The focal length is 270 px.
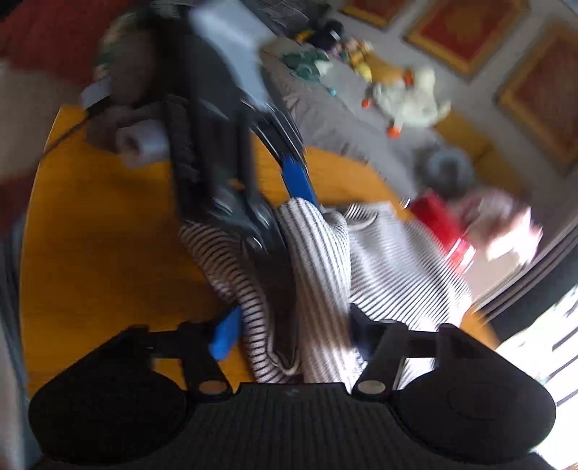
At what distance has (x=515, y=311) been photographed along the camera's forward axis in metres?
0.987

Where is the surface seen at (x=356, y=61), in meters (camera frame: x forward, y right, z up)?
(1.823, 0.539, 1.531)

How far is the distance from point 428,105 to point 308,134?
937 millimetres

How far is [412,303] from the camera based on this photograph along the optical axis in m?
0.221

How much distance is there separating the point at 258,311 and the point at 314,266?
41mm

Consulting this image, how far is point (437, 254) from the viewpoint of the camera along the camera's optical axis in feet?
0.994

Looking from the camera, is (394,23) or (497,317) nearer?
(497,317)

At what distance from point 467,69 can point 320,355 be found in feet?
7.039

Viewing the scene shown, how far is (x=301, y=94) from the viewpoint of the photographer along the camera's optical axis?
131.4 centimetres

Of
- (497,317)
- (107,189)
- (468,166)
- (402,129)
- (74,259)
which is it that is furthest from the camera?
(402,129)

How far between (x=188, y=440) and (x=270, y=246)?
0.116 meters

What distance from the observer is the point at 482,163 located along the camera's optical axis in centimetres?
131.5

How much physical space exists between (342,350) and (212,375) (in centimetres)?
8.1

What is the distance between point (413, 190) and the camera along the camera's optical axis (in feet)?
3.441

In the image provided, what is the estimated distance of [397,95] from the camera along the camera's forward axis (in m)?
1.497

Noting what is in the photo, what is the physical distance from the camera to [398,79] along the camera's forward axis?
1.644 metres

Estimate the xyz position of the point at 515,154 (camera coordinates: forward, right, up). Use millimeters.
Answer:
(1191, 1415, 572)

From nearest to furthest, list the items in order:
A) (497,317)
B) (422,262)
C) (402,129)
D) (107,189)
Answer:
1. (107,189)
2. (422,262)
3. (497,317)
4. (402,129)

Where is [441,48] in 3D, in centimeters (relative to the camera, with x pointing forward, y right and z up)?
(139.4, 113.5, 149.0)

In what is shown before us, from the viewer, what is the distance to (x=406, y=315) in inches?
8.19

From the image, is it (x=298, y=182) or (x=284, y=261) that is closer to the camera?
(x=284, y=261)

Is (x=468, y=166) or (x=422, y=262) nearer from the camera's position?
(x=422, y=262)

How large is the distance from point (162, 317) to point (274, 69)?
1.782 meters
